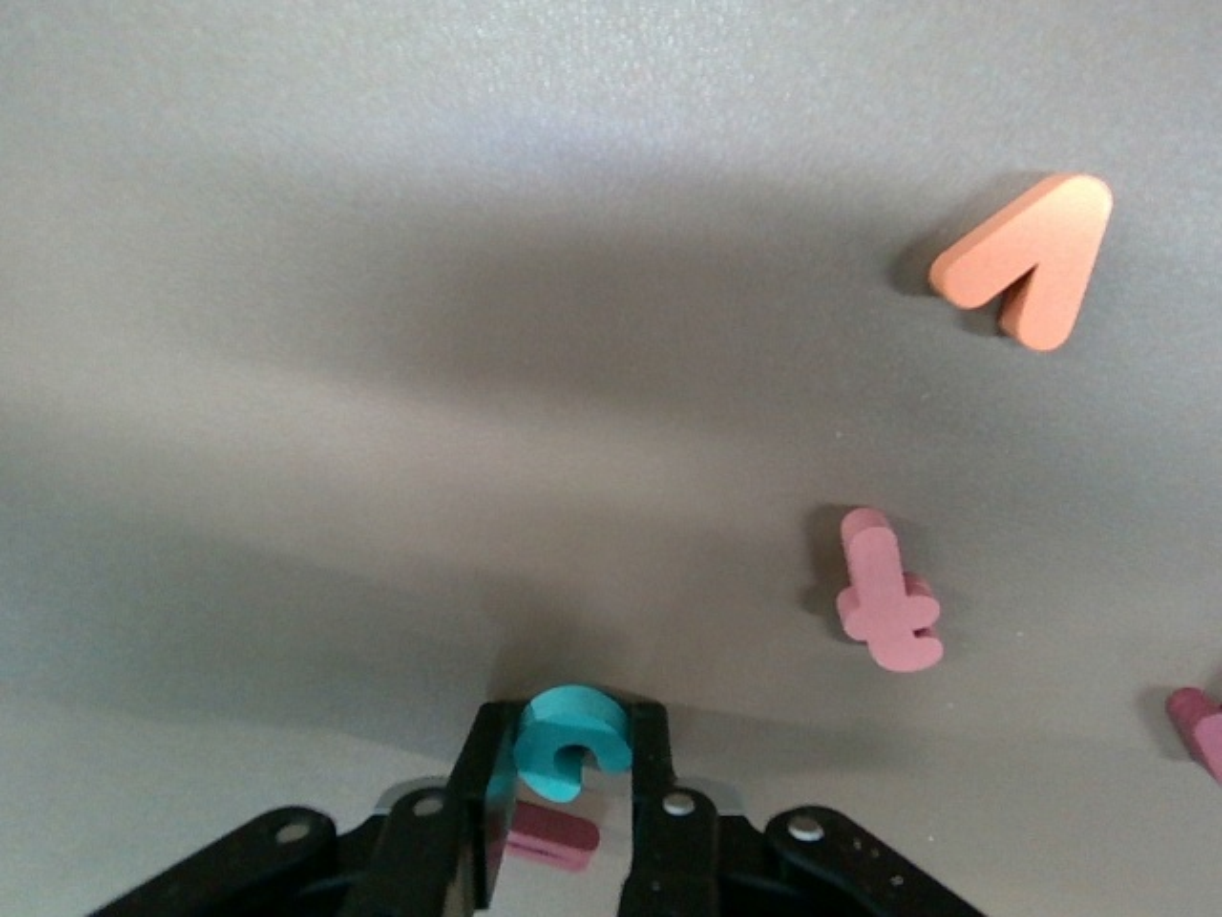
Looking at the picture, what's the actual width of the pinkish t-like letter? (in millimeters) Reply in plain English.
In reality, the pinkish t-like letter is 16 mm wide.
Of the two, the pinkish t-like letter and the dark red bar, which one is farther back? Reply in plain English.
As for the pinkish t-like letter and the dark red bar, the farther away is the dark red bar.
